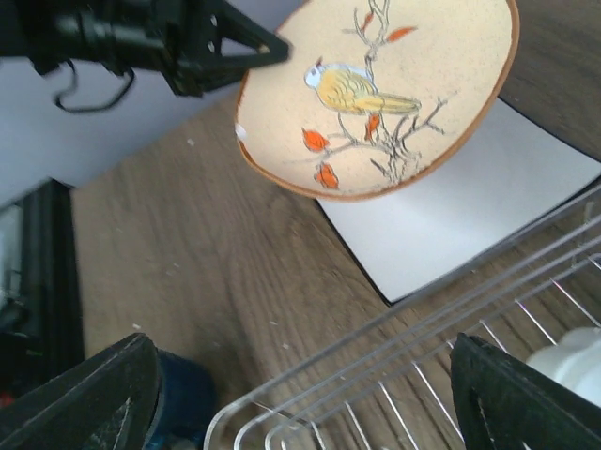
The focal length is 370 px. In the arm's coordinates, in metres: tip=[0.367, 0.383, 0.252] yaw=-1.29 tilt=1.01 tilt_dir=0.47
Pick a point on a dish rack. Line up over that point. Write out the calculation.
Dish rack: at (374, 393)
Spot straight below the gripper: (391, 415)
Offset right in the image ≈ -0.012 m
Offset up in the image ≈ 0.017 m
Image right, in the arm's axes = (cos(yaw), sin(yaw)) = (cos(-1.29), sin(-1.29)) = (0.277, -0.961)
Image up, in the arm's axes = (-sin(yaw), cos(yaw)) = (0.961, 0.277)
Move = offset right × image right + offset up × image up = -0.012 × (0.277, -0.961) + 0.017 × (0.961, 0.277) = (0.013, 0.016) m
Target = tip + move = (0.367, 0.383) + (0.013, 0.016) = (0.380, 0.399) m
Distance to move = √(0.013² + 0.016²) = 0.021 m
Lined up already (within 0.02 m)? 0.021 ≥ 0.02, so no
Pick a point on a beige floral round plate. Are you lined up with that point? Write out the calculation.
Beige floral round plate: at (387, 83)
Spot straight below the gripper: (391, 415)
Offset right in the image ≈ 0.036 m
Offset up in the image ≈ 0.199 m
Image right, in the arm's axes = (cos(yaw), sin(yaw)) = (cos(-1.29), sin(-1.29)) = (0.277, -0.961)
Image up, in the arm's axes = (-sin(yaw), cos(yaw)) = (0.961, 0.277)
Move = offset right × image right + offset up × image up = 0.036 × (0.277, -0.961) + 0.199 × (0.961, 0.277) = (0.201, 0.021) m
Target = tip + move = (0.367, 0.383) + (0.201, 0.021) = (0.568, 0.404) m
Distance to move = √(0.201² + 0.021²) = 0.202 m
Lined up (within 0.02 m)? 0.202 ≥ 0.02, so no
